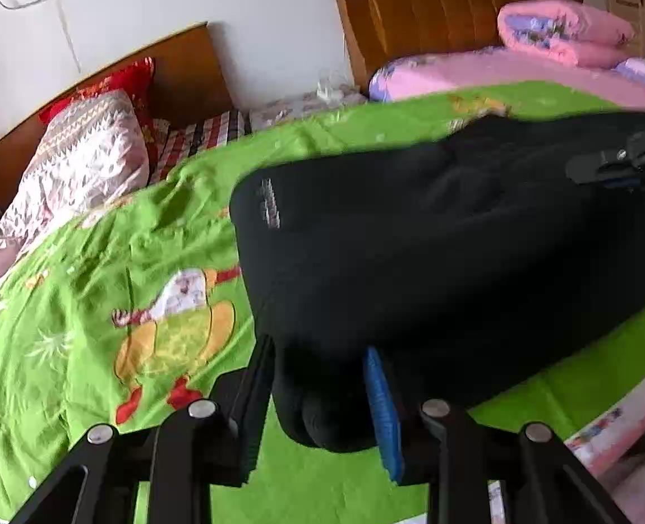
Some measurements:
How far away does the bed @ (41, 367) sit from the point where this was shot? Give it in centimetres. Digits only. 22.5
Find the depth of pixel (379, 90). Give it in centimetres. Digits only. 131.2
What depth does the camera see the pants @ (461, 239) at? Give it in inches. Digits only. 5.3
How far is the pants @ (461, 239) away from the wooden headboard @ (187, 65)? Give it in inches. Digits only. 62.4
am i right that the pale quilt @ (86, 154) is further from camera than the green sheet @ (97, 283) Yes.
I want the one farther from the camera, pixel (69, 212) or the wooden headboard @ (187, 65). wooden headboard @ (187, 65)
